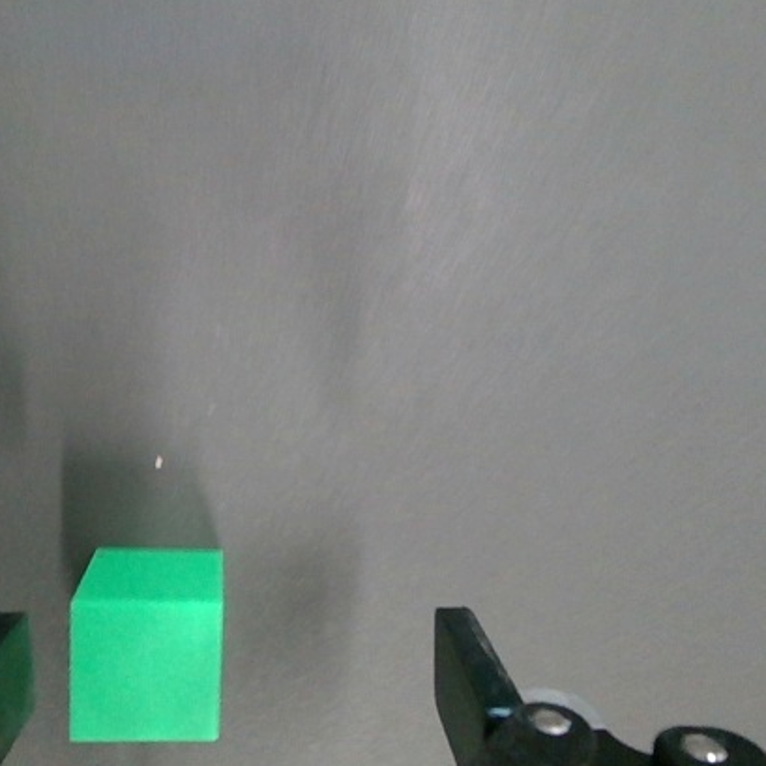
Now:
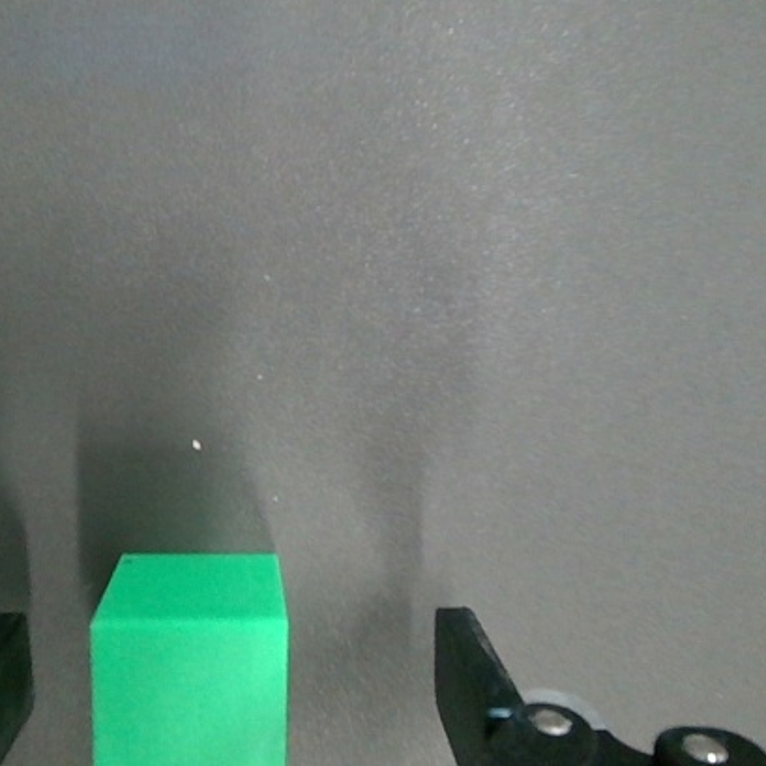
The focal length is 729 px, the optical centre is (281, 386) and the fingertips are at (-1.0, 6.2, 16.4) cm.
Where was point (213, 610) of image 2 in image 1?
[168, 594]
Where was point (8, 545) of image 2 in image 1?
[2, 542]
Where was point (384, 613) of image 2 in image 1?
[311, 599]
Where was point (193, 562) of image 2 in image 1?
[154, 556]
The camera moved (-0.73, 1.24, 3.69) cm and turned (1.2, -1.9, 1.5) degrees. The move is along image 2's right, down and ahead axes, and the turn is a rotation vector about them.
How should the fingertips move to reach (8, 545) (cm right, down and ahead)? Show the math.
Match in image 1: (2, 542)
Lens distortion: small
Corrected for the turn = (2, 542) rotated by (-1.2, 1.9, -1.5) degrees = (32, 563)
Parallax in x = 32 − 8 = 24 px
Pixels from centre = 32 − 281 = -249 px
Depth = (focal length × move right − pixels from centre × move ahead) ÷ parallax = (729 × (-0.73) − (-249) × 3.69) ÷ 24 = (-532.17 − (-918.81)) ÷ 24 = 386.64 ÷ 24 = 16.1 cm
Right of the camera = (x − centre x) × depth ÷ focal length = (8 − 281) × 16.1 ÷ 729 = -6.0 cm
Down from the camera = (y − centre y) × depth ÷ focal length = (545 − 386) × 16.1 ÷ 729 = 3.5 cm
Offset = (right, down, depth) − fingertips = (-6.0, 3.5, 16.1) − (-1.0, 6.2, 16.4) = (-5.0, -2.7, -0.3) cm
Between the fingers? no
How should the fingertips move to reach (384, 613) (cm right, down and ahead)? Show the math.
Match in image 1: (311, 599)
Lens distortion: small
Corrected for the turn = (311, 599) rotated by (-1.2, 1.9, -1.5) degrees = (341, 615)
Parallax in x = 341 − 384 = -43 px
Pixels from centre = 341 − 281 = 60 px
Depth = (focal length × move right − pixels from centre × move ahead) ÷ parallax = (729 × (-0.73) − 60 × 3.69) ÷ (-43) = (-532.17 − 221.4) ÷ (-43) = -753.57 ÷ (-43) = 17.5 cm
Right of the camera = (x − centre x) × depth ÷ focal length = (384 − 281) × 17.5 ÷ 729 = 2.5 cm
Down from the camera = (y − centre y) × depth ÷ focal length = (613 − 386) × 17.5 ÷ 729 = 5.4 cm
Offset = (right, down, depth) − fingertips = (2.5, 5.4, 17.5) − (-1.0, 6.2, 16.4) = (3.5, -0.8, 1.1) cm
Between the fingers? maybe
